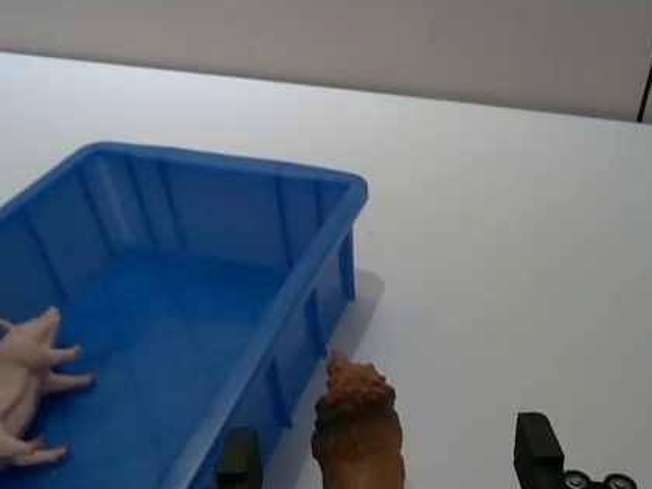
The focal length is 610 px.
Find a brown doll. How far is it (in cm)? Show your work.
Pixel: (360, 452)
Edge pixels: (319, 462), (403, 457)
Apparent size = sqrt((403 - 319)^2 + (462 - 457)^2) = 84 px
Real size: about 3.1 cm
Distance = focal length * real size / apparent size = 610 * 3.1 / 84 = 22.5 cm
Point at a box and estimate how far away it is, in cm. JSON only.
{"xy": [329, 190], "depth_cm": 32.9}
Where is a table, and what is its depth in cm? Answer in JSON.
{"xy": [621, 266], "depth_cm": 38.5}
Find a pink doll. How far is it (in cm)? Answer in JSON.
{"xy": [6, 390], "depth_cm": 27.1}
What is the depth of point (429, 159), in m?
0.485
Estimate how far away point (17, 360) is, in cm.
28.4
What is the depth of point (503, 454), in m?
0.283
